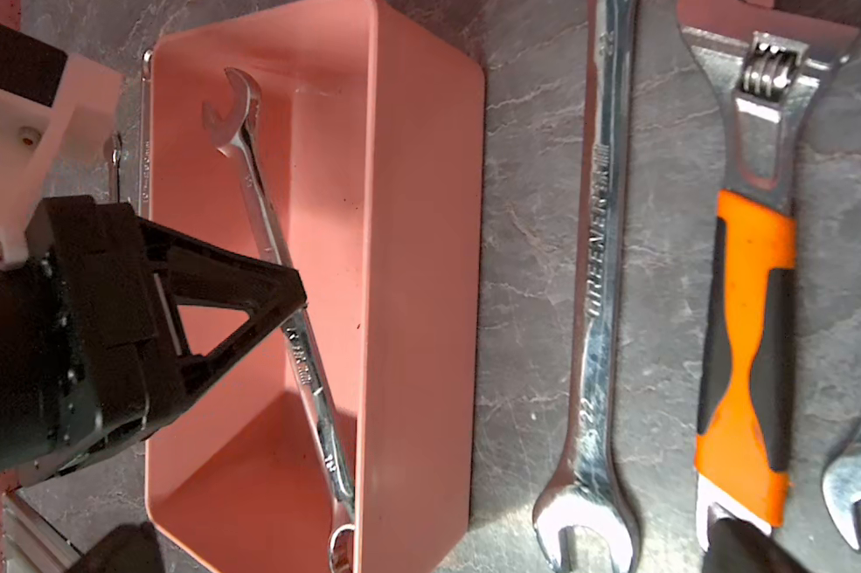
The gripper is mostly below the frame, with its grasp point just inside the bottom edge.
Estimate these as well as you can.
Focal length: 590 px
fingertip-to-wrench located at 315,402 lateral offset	5 cm to the left
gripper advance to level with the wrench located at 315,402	14 cm
